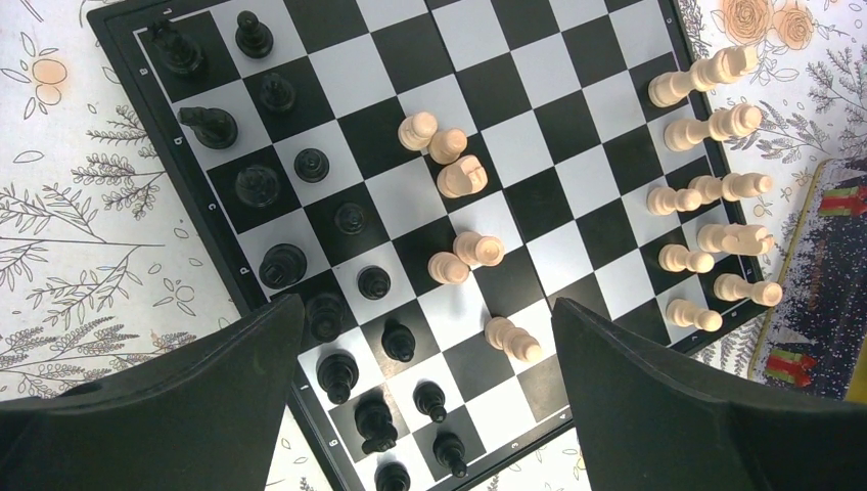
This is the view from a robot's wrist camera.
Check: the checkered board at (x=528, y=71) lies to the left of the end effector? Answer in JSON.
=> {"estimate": false}
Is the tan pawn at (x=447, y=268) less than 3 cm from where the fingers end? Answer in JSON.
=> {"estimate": false}
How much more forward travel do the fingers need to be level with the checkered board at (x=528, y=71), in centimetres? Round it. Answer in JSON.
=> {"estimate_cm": 14}
